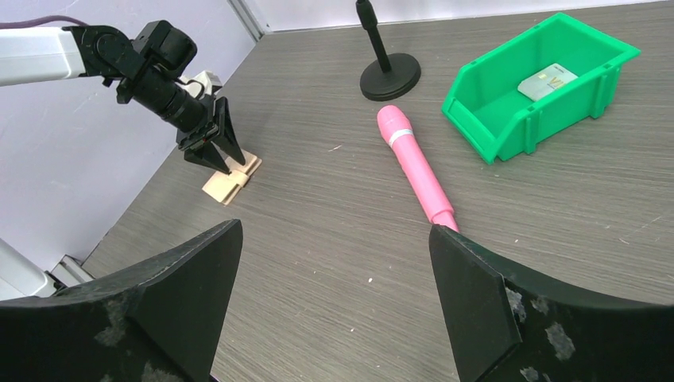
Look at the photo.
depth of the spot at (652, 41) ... 447 millimeters
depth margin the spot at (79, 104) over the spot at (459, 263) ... 564 millimeters
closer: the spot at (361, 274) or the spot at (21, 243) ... the spot at (361, 274)
